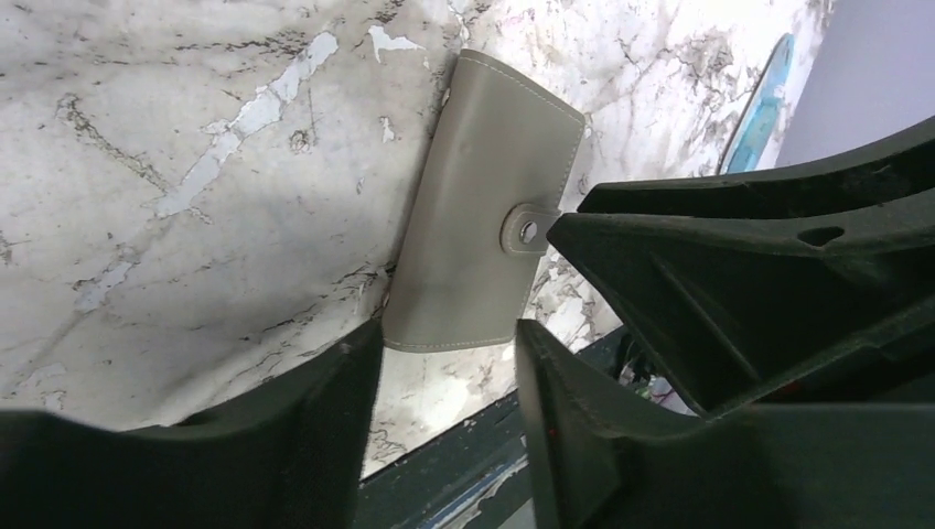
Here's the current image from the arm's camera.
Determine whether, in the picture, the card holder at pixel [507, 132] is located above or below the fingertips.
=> Above.
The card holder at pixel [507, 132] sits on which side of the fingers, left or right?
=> Right.
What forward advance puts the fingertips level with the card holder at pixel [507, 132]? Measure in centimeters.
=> About 6.1 cm.
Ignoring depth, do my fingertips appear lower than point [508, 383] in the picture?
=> No.
